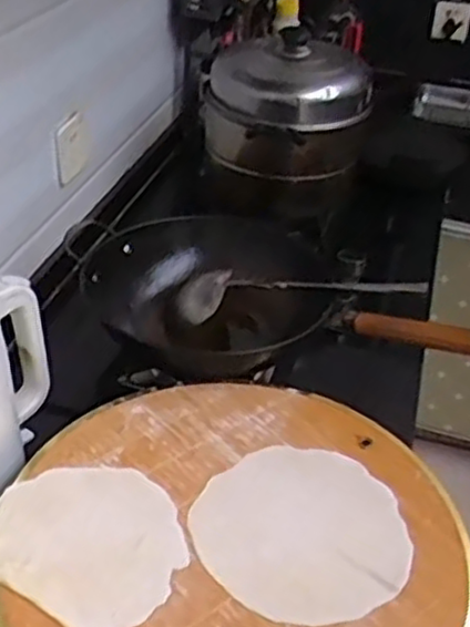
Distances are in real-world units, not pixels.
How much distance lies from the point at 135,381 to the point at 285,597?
0.436m

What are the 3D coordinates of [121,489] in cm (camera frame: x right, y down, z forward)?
(-11.6, 17.9, 77.4)

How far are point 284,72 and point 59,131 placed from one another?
37.3 cm

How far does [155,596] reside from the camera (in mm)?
676

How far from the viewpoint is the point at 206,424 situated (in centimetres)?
86.5

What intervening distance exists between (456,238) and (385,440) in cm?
90.7

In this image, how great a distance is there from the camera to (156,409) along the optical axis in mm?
884

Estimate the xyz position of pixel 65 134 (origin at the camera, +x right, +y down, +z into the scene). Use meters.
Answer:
(-0.263, -0.278, 1.201)

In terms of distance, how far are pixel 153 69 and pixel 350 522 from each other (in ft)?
3.712

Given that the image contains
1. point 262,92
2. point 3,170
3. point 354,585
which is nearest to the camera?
point 354,585

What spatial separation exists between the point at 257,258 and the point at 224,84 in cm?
33.1

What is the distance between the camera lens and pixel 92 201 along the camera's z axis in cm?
162.3

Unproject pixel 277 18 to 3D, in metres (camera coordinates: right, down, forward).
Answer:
(0.099, -0.692, 1.838)

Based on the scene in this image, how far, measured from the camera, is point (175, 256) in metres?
1.102

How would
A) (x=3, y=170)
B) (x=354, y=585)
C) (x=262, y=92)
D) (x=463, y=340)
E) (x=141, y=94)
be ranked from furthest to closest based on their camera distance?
1. (x=141, y=94)
2. (x=262, y=92)
3. (x=3, y=170)
4. (x=463, y=340)
5. (x=354, y=585)

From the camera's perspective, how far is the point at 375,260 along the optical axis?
5.206 feet

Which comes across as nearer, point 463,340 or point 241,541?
point 241,541

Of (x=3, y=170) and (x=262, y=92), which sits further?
(x=262, y=92)

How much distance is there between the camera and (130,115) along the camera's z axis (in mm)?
1607

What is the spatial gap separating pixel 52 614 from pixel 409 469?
0.398m

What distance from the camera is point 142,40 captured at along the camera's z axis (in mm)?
1553

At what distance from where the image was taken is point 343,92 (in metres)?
1.235
